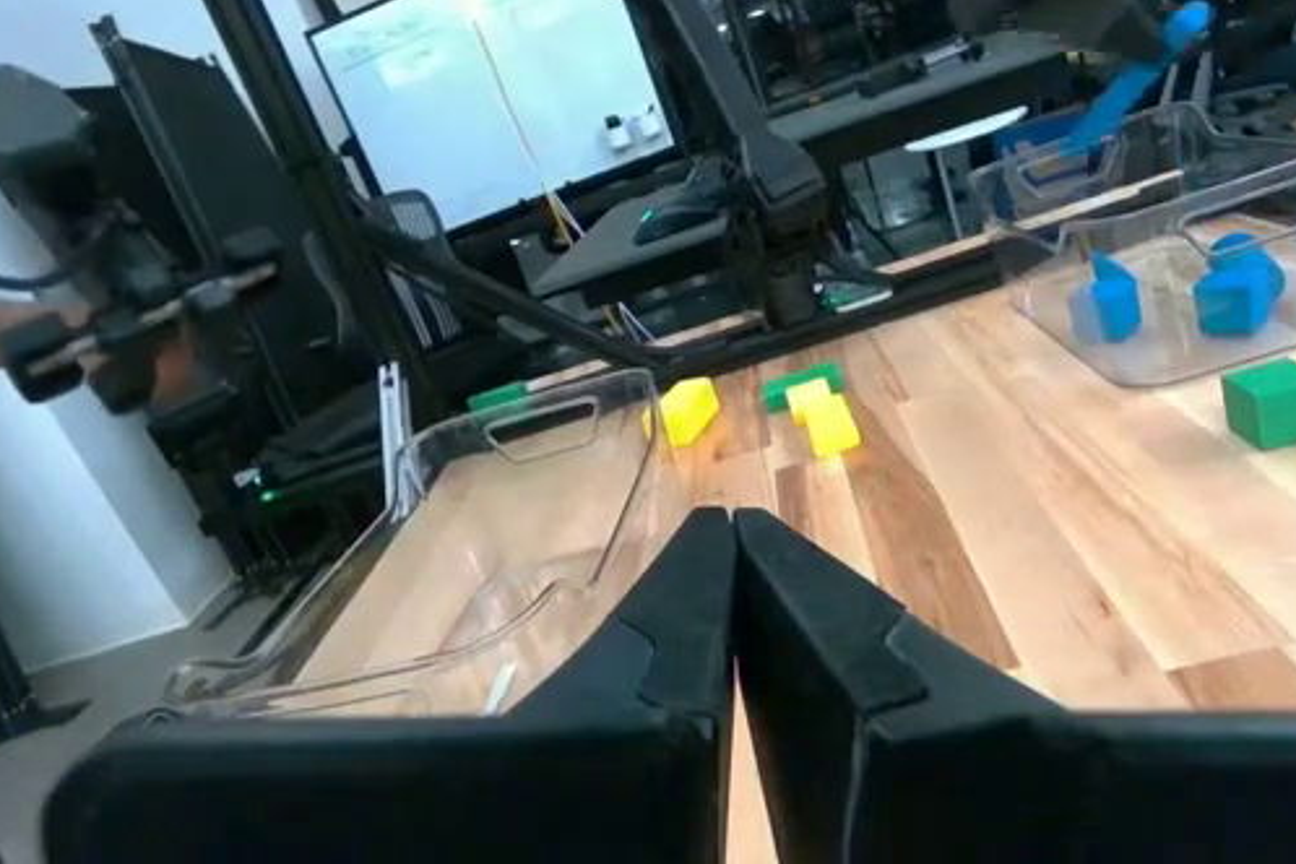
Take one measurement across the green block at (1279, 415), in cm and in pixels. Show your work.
Physical size ≈ 3.9 cm
Endpoints: (1267, 366), (1287, 444)
Apparent size = √((1287 − 1267)² + (444 − 366)²) = 81 px
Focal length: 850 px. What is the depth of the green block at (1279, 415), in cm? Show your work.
Distance from the camera = focal length × physical size ÷ apparent size = 850 × 3.9 ÷ 81 = 40.9 cm
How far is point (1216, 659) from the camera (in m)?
0.30
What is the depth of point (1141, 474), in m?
0.41
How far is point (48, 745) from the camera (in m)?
1.98
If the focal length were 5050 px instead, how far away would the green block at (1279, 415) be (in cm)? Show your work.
Distance from the camera = focal length × physical size ÷ apparent size = 5050 × 3.9 ÷ 81 = 243.1 cm
